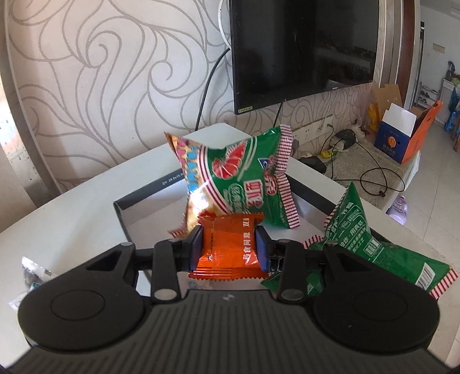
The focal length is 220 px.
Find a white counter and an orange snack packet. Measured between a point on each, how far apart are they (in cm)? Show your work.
White counter: pixel (72, 218), depth ≈ 24.3 cm
Orange snack packet: pixel (230, 244), depth ≈ 13.7 cm
Difference across the image ≈ 22.6 cm
Depth difference = 24.3 − 13.7 = 10.6 cm
Distance = √(difference across the image² + depth difference²) = √(22.6² + 10.6²) = 25.0 cm
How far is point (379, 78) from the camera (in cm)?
111.9
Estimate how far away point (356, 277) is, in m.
0.062
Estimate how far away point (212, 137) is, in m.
0.393
